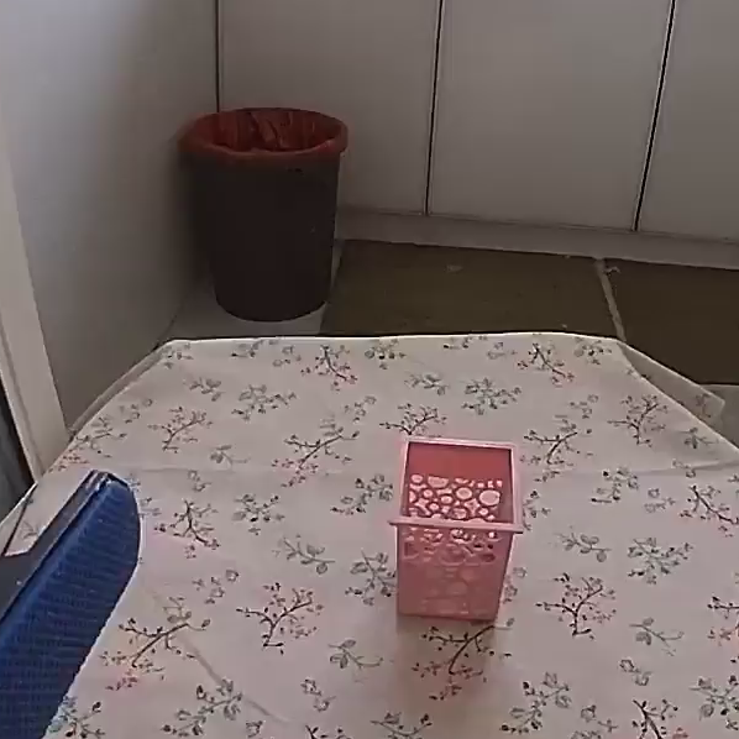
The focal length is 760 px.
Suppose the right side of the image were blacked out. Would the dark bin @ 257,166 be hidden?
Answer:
no
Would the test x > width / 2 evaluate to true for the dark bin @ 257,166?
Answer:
no
